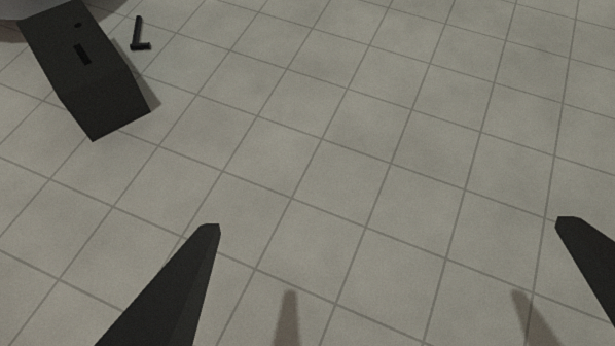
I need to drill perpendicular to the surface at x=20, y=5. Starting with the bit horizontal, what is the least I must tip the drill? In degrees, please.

26

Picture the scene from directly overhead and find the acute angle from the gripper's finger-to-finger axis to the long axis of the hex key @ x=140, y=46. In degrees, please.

84

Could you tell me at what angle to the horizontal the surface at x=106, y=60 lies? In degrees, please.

0

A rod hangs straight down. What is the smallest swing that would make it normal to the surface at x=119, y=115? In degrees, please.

90

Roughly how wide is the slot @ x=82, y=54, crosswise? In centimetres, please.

0.4

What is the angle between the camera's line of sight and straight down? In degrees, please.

30

